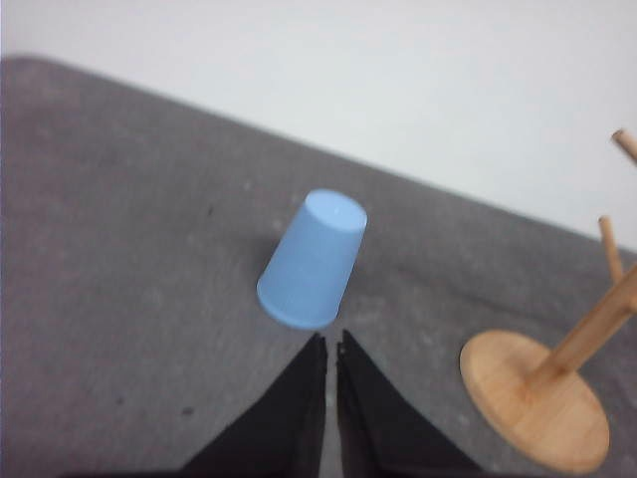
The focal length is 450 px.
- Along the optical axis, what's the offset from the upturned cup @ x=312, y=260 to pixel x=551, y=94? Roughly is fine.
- approximately 33cm
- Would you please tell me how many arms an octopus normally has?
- An octopus normally has eight arms.
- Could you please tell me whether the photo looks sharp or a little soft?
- The photo looks a little soft and slightly blurry.
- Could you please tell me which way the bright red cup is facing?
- The cup is actually blue rather than red, and it is upside down.
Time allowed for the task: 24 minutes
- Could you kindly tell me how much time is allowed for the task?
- The time allowed for the task is 24 minutes.
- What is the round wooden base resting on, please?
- On the dark grey surface
